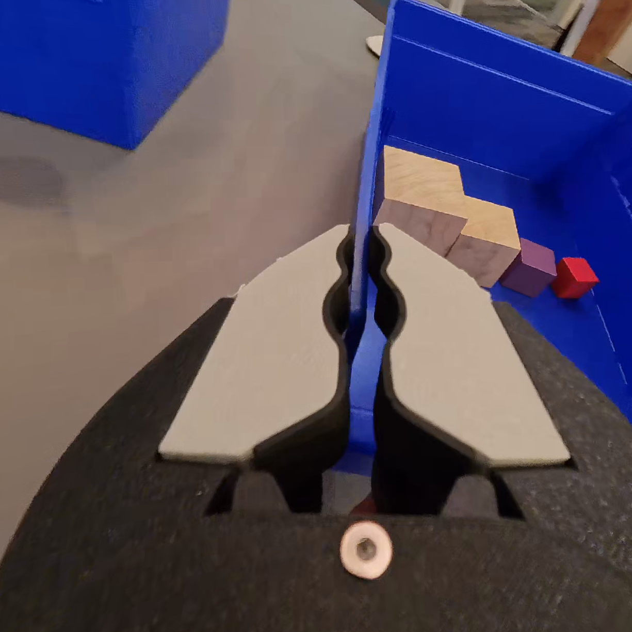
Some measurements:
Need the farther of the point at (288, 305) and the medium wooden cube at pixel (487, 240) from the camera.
The medium wooden cube at pixel (487, 240)
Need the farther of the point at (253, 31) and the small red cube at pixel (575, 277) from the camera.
The point at (253, 31)
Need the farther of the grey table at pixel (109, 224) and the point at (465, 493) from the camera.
The grey table at pixel (109, 224)
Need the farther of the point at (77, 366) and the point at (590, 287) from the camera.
The point at (590, 287)
